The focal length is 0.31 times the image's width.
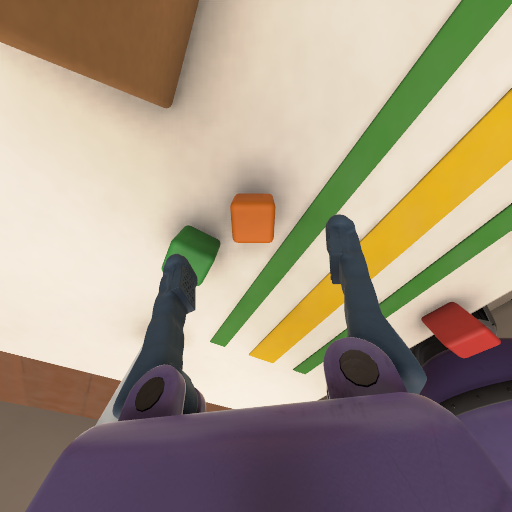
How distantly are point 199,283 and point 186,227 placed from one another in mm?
62

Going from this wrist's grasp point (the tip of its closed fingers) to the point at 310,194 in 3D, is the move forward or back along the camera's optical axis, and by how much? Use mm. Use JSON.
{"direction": "forward", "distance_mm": 51}

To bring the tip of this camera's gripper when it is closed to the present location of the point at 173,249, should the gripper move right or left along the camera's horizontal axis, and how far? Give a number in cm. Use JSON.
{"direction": "left", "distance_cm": 7.8}

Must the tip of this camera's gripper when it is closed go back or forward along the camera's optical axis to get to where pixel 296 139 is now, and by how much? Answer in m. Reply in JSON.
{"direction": "forward", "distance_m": 0.027}

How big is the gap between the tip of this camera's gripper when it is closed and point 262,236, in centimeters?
3.6

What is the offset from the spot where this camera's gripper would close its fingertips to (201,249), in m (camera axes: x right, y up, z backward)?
(-0.054, 0.003, -0.043)

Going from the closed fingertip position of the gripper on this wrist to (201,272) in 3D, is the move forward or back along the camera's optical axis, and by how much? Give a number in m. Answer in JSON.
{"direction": "forward", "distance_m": 0.049}

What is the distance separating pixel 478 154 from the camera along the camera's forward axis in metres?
0.164

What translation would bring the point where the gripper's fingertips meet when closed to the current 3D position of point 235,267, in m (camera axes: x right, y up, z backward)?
(-0.026, -0.019, -0.100)

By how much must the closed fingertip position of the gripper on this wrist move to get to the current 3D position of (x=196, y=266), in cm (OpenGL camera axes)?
(-5.9, -1.4, -4.5)

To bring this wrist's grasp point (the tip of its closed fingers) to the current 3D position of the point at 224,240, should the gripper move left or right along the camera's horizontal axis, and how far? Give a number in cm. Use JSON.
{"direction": "left", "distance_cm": 3.7}

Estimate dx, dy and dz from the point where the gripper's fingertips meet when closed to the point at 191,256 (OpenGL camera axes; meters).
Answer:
(-0.062, -0.004, -0.039)

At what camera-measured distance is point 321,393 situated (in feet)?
1.368

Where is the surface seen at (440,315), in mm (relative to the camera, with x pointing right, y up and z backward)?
(265, -85, -259)

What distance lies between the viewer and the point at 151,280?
0.819 feet

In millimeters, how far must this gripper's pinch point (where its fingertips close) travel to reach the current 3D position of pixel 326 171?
112

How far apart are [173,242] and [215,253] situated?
0.135 feet

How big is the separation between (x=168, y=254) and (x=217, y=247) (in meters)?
0.049

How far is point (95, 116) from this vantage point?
156mm

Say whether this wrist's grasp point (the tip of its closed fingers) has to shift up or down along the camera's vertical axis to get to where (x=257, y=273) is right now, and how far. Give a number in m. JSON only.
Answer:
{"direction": "down", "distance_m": 0.027}
